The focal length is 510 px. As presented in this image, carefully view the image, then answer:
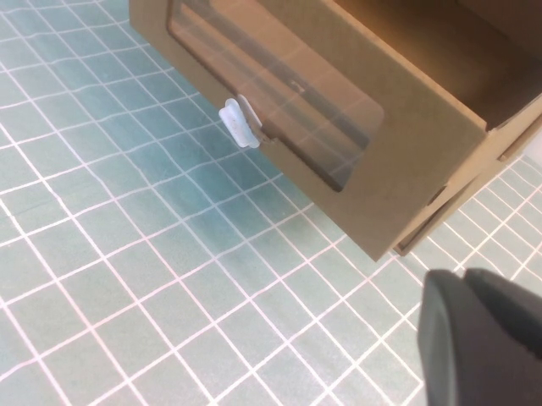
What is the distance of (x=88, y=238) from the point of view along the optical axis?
42.3cm

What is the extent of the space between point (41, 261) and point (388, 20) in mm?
377

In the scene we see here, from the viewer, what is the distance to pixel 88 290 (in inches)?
15.44

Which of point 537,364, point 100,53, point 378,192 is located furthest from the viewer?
point 100,53

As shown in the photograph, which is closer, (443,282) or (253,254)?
(443,282)

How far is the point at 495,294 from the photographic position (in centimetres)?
9.8

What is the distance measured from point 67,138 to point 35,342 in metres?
0.210

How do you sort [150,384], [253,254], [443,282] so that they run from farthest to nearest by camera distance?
[253,254] > [150,384] > [443,282]

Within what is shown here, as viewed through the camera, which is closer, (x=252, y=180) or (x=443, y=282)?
(x=443, y=282)

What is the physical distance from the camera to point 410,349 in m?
0.454

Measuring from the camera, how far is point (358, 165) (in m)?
0.293

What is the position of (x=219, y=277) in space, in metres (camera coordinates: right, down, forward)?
(-0.038, 0.059, 0.439)

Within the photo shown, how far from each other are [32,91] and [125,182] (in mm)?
143

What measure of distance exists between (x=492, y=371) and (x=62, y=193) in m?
0.430

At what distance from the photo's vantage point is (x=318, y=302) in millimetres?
455

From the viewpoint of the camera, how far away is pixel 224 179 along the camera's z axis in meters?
0.519

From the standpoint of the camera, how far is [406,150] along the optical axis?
26.3cm

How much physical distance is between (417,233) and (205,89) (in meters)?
0.267

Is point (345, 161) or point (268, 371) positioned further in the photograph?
point (268, 371)

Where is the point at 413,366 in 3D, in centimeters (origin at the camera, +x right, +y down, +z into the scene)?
(12.9, 13.6, 44.3)

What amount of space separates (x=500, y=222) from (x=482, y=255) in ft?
0.249

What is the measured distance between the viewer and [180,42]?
365 mm

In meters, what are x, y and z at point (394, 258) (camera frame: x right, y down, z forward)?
(0.133, 0.051, 0.524)
